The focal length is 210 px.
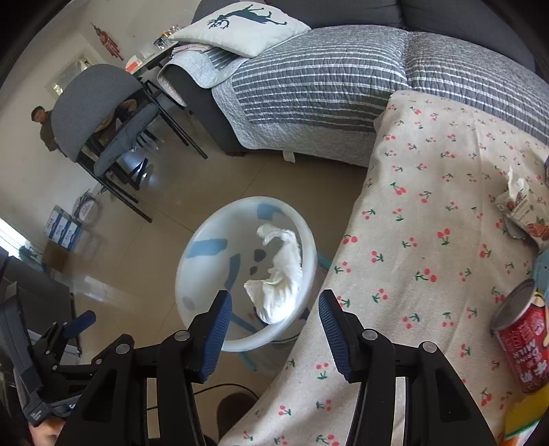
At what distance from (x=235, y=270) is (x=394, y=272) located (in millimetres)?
265

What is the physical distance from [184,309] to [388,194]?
0.866ft

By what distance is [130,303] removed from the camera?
2.479 ft

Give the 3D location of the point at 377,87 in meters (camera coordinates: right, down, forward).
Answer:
(0.186, -0.282, 0.278)

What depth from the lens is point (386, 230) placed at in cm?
17.0

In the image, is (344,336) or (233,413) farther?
(233,413)

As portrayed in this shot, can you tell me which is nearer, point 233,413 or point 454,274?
point 454,274

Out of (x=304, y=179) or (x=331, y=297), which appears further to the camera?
(x=304, y=179)

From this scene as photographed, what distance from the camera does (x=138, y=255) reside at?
0.88m

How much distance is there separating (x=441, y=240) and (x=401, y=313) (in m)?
0.07

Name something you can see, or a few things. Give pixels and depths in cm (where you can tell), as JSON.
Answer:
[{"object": "crushed carton", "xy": [521, 209]}, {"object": "cherry-print cloth", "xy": [428, 274], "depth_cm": 13.6}, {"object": "red milk can", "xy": [517, 343]}]

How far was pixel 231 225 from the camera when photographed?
30.1cm

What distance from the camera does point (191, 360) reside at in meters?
0.06

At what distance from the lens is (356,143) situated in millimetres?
435

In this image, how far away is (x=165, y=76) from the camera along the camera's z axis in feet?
1.72

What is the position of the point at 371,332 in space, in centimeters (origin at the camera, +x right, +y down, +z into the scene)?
(3.9, 3.7, 7.5)

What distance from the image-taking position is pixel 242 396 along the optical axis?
16.16 inches

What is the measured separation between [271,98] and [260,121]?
10.9cm
